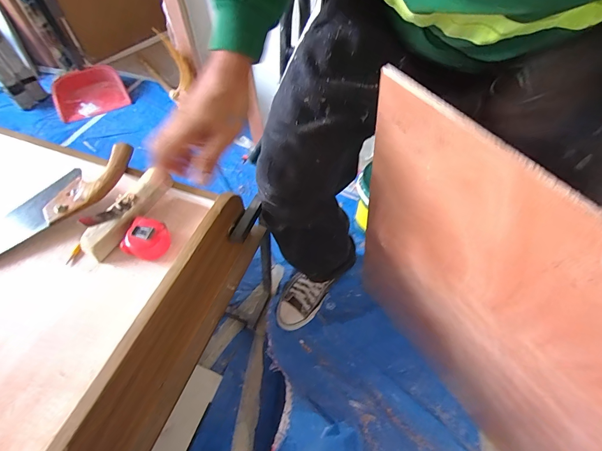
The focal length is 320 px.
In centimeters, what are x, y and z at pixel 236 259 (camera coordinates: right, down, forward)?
(-11.9, 6.4, 59.3)

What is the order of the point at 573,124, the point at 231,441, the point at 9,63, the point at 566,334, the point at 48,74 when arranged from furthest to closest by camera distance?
the point at 48,74 > the point at 9,63 > the point at 231,441 > the point at 573,124 > the point at 566,334

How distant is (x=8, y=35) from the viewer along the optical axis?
123.3 centimetres

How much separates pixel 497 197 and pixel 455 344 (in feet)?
1.173

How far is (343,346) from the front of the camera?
0.814 metres

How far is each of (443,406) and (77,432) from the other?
0.723m

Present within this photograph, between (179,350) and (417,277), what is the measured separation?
392 mm

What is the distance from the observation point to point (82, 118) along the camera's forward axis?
4.318ft

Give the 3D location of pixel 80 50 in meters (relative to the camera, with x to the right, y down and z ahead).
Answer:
(-0.967, -0.769, 1.403)

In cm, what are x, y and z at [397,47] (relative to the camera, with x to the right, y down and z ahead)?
(12.8, -23.8, 42.8)

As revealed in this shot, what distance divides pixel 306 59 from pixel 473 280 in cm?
36.1

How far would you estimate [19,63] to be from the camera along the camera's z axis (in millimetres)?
1299

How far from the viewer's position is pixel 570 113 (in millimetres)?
383

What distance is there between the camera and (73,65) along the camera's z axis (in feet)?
4.571

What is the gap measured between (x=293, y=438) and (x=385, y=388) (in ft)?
0.837

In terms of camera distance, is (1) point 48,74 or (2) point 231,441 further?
(1) point 48,74

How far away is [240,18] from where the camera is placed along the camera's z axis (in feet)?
1.083

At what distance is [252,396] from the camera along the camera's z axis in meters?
0.748

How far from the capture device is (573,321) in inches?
11.39

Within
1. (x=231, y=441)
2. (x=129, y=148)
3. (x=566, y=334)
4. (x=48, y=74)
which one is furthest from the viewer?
(x=48, y=74)

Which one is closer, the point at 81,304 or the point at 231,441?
the point at 81,304

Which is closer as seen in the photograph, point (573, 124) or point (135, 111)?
point (573, 124)

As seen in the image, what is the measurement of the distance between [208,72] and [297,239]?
0.332 metres
